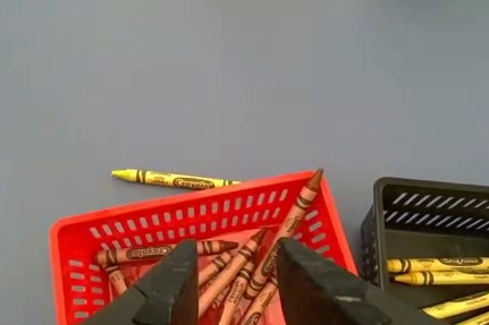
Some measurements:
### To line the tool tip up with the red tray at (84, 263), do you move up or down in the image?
down

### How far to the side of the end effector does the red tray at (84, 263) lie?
7.8 centimetres to the left

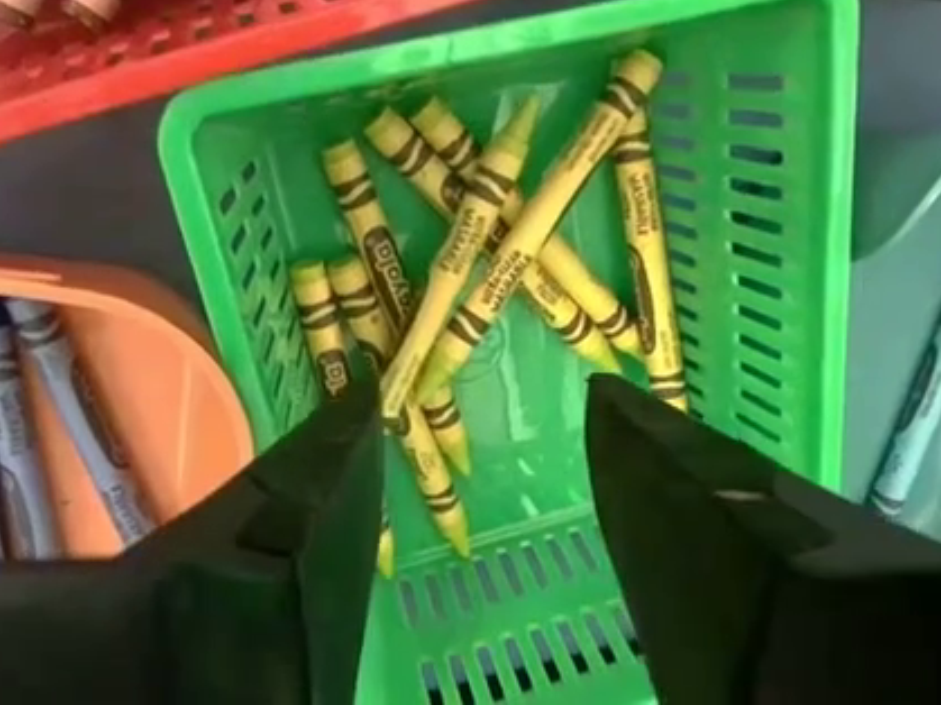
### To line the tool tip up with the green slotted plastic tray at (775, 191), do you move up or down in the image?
up

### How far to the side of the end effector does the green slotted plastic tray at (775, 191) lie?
5.9 centimetres to the right

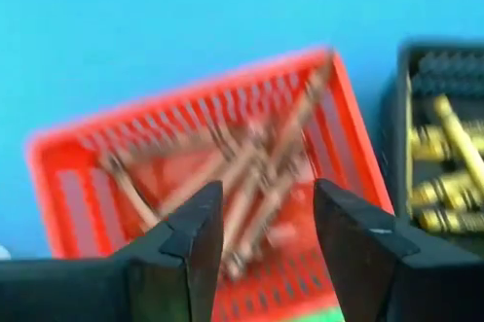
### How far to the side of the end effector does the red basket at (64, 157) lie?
9.7 centimetres to the left

